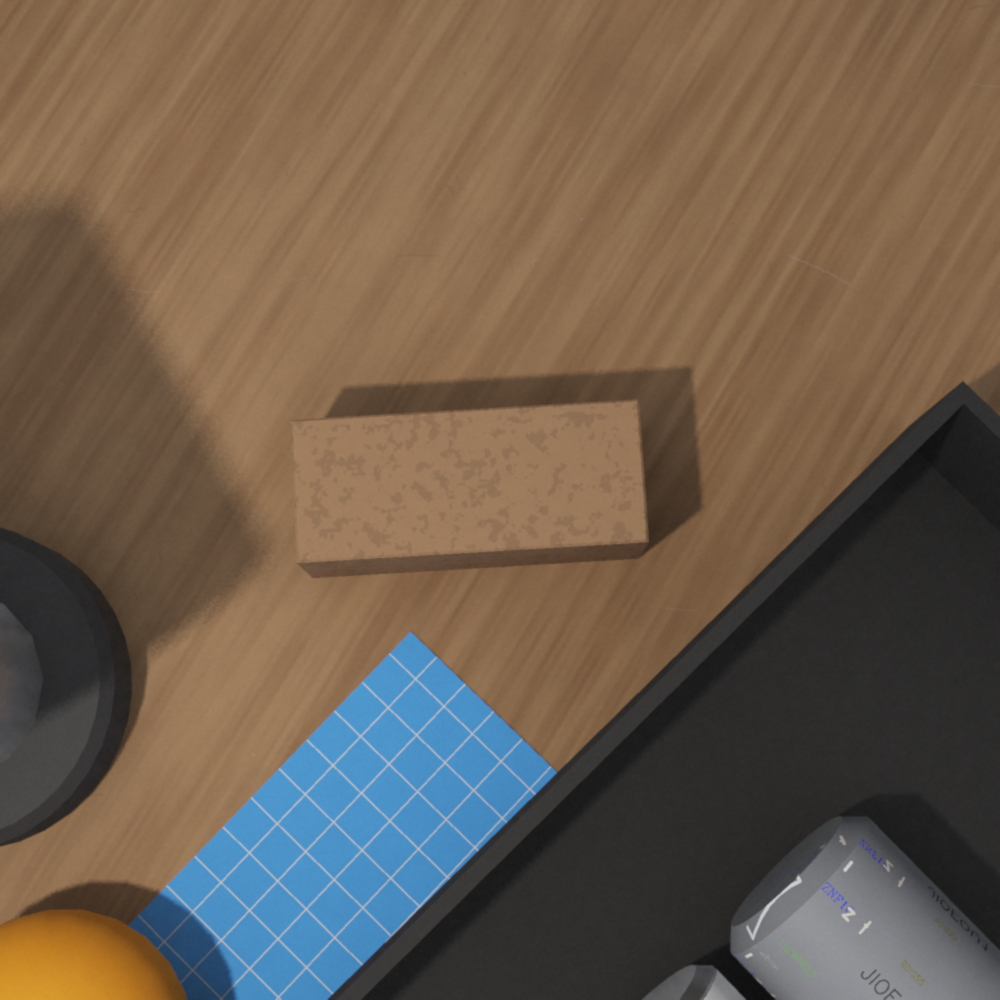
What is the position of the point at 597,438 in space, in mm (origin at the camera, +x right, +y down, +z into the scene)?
(31, -20, 570)

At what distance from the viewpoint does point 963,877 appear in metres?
0.59

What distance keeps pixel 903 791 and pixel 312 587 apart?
0.21 m

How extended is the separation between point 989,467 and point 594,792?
0.550 feet

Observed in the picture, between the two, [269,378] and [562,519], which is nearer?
[562,519]

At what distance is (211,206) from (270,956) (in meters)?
0.26

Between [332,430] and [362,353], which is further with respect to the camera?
[362,353]

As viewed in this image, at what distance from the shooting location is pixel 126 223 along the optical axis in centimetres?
63.1

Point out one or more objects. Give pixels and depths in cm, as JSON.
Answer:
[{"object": "box", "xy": [469, 489], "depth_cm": 56.8}]

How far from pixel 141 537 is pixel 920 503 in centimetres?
26.8

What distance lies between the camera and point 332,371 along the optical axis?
2.045 feet

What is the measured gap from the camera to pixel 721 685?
60.3 cm

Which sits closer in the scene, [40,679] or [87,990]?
[87,990]

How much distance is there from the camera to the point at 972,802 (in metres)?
0.60

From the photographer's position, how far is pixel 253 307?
2.057 ft

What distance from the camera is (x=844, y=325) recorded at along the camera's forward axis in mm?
625

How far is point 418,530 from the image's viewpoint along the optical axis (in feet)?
1.86

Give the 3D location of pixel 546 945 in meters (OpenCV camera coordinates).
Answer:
(0.015, 0.148, 0.591)
